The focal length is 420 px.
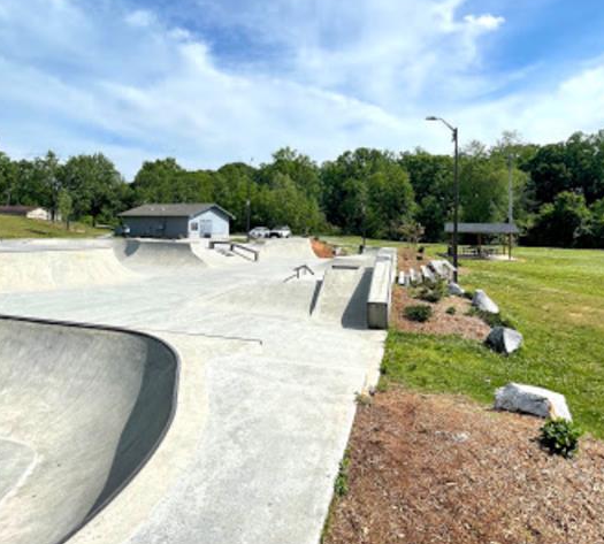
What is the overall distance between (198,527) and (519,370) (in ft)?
23.0

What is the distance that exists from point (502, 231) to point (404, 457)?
32.0 metres

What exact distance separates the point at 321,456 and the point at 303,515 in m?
0.98

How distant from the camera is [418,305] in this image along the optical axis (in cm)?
1236

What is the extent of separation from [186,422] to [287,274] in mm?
15543

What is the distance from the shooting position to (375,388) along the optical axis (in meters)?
7.04

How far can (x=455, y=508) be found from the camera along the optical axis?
3.90 metres

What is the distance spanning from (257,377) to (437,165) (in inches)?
2756

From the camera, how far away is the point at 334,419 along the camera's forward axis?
576 cm

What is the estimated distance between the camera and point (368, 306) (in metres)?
11.0

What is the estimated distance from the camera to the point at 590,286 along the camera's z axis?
18.9 metres

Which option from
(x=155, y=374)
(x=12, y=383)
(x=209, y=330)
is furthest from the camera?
(x=209, y=330)

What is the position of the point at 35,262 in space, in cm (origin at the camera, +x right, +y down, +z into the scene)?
(-1118, -40, 1747)

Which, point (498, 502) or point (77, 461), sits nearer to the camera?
point (498, 502)

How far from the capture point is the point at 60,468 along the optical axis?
6.09m

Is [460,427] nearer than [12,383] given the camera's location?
Yes

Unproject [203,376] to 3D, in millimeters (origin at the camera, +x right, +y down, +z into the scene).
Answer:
(-1636, 1727, 6942)

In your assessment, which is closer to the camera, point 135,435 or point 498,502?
point 498,502

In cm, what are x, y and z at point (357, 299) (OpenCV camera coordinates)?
(169, 84, 1279)

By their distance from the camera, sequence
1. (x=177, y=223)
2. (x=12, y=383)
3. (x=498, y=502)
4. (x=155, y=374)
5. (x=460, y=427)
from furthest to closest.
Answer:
(x=177, y=223) > (x=12, y=383) > (x=155, y=374) > (x=460, y=427) > (x=498, y=502)

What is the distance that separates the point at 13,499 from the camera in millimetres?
5564

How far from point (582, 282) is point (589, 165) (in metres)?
62.3

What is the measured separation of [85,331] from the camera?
907 cm
